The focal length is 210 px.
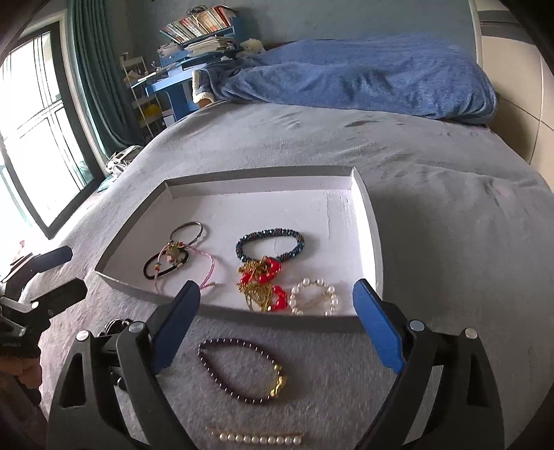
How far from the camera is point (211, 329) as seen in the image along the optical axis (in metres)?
0.161

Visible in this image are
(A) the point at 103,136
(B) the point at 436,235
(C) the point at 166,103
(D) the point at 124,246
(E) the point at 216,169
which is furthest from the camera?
(C) the point at 166,103

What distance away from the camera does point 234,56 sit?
1.171 m

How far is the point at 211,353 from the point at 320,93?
2.885 feet

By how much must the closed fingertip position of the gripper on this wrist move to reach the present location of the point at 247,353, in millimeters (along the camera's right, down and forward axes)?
(-22, 60, 14)

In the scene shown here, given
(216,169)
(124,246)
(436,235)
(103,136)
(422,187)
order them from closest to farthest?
1. (436,235)
2. (124,246)
3. (422,187)
4. (216,169)
5. (103,136)

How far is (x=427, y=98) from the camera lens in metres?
0.525

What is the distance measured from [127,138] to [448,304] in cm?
220.7

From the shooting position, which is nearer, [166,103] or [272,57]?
[272,57]

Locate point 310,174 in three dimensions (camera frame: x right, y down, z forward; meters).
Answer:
(0.046, -0.067, 0.263)

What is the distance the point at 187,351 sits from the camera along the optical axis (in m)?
0.146

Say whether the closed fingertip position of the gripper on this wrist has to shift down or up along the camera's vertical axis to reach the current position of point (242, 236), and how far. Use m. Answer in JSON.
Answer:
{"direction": "up", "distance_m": 0.026}

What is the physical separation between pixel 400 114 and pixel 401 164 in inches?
16.99

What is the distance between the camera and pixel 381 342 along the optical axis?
0.234 feet

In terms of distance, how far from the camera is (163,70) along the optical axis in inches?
41.71

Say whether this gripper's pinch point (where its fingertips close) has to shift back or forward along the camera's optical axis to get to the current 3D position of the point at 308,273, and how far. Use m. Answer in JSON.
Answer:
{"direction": "forward", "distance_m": 0.059}

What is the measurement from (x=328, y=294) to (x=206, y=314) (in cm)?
10.3

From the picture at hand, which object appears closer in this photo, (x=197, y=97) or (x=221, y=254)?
(x=221, y=254)

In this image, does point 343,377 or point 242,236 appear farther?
point 242,236

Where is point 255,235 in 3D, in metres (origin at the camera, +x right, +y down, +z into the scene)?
(-0.020, 0.009, 0.227)

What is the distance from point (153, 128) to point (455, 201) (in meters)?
2.310

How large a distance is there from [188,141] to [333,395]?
639 millimetres

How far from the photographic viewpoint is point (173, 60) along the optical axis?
122.4cm

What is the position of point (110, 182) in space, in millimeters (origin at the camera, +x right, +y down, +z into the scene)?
(-1301, -353, 1304)

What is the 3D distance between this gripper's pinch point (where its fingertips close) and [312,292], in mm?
52

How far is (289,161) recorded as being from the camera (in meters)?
0.363

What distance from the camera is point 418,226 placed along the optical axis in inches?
8.15
